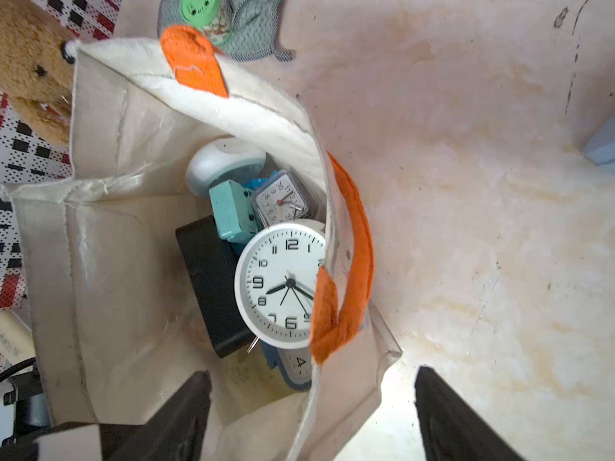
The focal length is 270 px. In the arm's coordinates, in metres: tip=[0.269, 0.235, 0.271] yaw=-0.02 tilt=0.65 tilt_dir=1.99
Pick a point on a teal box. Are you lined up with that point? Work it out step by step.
Teal box: pixel (230, 208)
Going straight down, the gripper lands at: (371, 306)
Offset right in the image ≈ -0.149 m
Offset up in the image ≈ 0.106 m
Image right, in the arm's axes = (cos(yaw), sin(yaw)) = (cos(-0.02), sin(-0.02)) = (1.000, -0.020)
Image up, in the arm's axes = (-sin(yaw), cos(yaw)) = (0.020, 1.000)
Move = offset right × image right + offset up × image up = -0.149 × (1.000, -0.020) + 0.106 × (0.020, 1.000) = (-0.147, 0.109) m
Goal = tip + move = (0.269, 0.235) + (-0.147, 0.109) = (0.122, 0.344) m
Distance to move = √((-0.147)² + 0.109²) = 0.183 m
Lined up (within 0.02 m)? 0.183 ≥ 0.02, so no
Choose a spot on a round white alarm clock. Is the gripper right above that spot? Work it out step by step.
Round white alarm clock: pixel (278, 283)
Going straight down, the gripper lands at: (371, 306)
Offset right in the image ≈ -0.072 m
Offset up in the image ≈ 0.030 m
Image right, in the arm's axes = (cos(yaw), sin(yaw)) = (cos(-0.02), sin(-0.02)) = (1.000, -0.020)
Image up, in the arm's axes = (-sin(yaw), cos(yaw)) = (0.020, 1.000)
Move = offset right × image right + offset up × image up = -0.072 × (1.000, -0.020) + 0.030 × (0.020, 1.000) = (-0.071, 0.031) m
Goal = tip + move = (0.269, 0.235) + (-0.071, 0.031) = (0.198, 0.266) m
Distance to move = √((-0.071)² + 0.031²) = 0.077 m
Lined up (within 0.02 m)? 0.077 ≥ 0.02, so no
